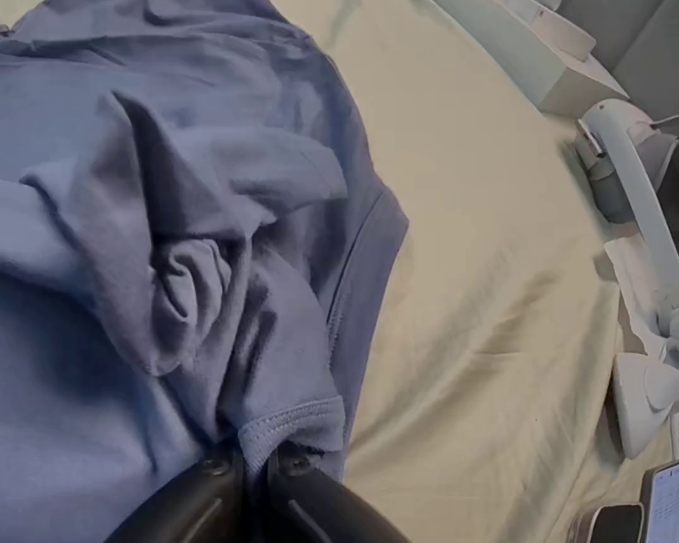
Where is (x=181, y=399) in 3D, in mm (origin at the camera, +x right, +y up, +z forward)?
(-45, -38, 94)

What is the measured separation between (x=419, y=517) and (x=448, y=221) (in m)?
0.139

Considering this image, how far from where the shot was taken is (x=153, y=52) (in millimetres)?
175

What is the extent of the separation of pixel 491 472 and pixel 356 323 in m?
0.087

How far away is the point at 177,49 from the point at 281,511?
23.5 cm

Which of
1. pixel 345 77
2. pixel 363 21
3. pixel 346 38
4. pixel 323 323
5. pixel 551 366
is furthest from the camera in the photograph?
pixel 363 21

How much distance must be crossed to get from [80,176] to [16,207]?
31 mm

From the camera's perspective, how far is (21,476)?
0.070 m

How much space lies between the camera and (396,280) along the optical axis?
15.7 cm

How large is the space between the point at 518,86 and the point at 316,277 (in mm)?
357

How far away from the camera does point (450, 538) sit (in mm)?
112

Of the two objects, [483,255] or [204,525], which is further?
[483,255]

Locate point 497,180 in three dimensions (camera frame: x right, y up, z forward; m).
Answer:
(0.107, 0.060, 0.226)

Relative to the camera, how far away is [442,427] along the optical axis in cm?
13.3

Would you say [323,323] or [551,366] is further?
[551,366]

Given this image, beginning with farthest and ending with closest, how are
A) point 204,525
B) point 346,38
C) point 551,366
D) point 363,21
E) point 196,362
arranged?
1. point 363,21
2. point 346,38
3. point 551,366
4. point 196,362
5. point 204,525

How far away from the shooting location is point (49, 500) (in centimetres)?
7.0

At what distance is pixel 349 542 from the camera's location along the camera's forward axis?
5.7cm

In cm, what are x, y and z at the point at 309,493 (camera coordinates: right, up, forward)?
(-0.5, -5.0, 7.1)

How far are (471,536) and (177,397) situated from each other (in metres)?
0.125

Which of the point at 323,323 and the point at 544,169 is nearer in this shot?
the point at 323,323

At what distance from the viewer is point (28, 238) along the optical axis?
7.6 centimetres

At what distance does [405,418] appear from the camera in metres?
0.129
